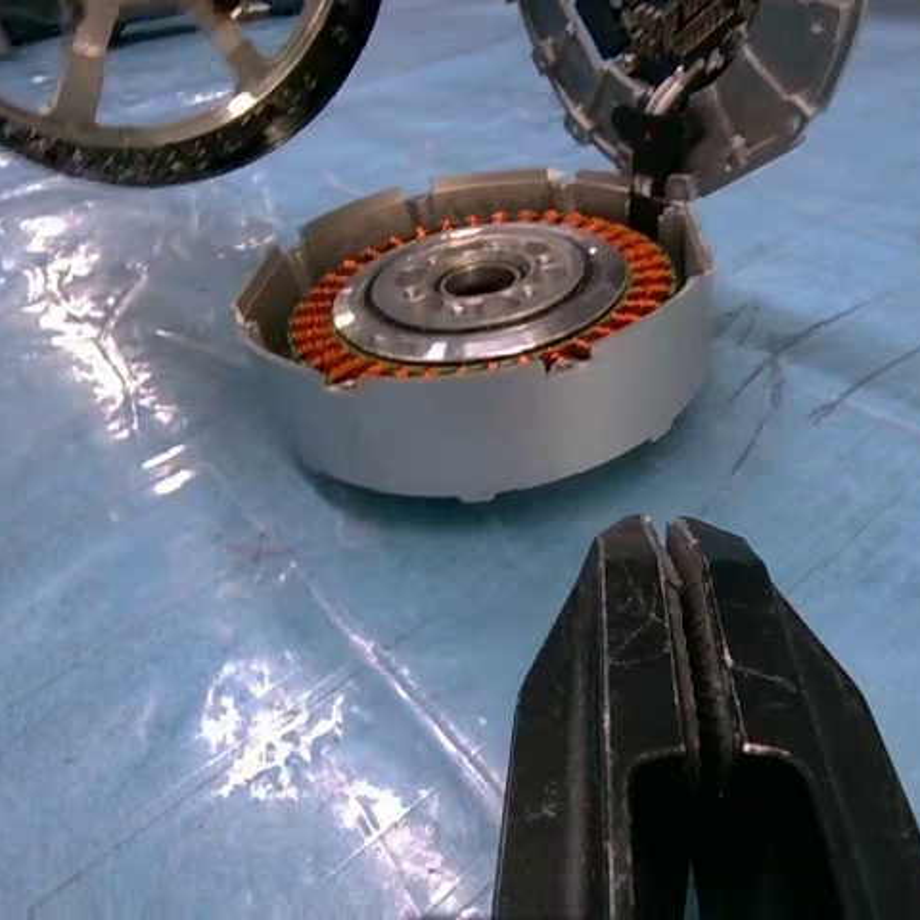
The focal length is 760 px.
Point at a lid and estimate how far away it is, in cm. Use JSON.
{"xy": [746, 71], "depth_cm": 13.6}
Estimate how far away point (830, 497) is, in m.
0.14
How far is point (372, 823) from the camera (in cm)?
10.0
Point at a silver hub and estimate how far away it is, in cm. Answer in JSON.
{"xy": [491, 292], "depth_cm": 16.1}
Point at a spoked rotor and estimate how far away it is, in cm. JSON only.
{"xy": [278, 91], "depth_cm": 13.7}
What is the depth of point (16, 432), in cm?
18.8
